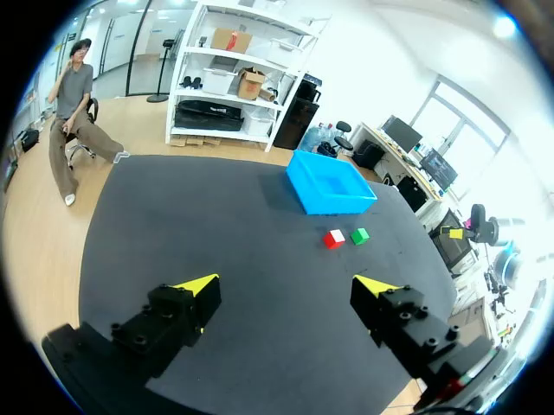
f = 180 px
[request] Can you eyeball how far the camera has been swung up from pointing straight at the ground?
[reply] 49 degrees
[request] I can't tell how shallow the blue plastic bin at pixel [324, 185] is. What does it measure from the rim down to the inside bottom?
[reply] 6.5 cm
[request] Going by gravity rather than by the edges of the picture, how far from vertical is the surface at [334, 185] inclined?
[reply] 87 degrees
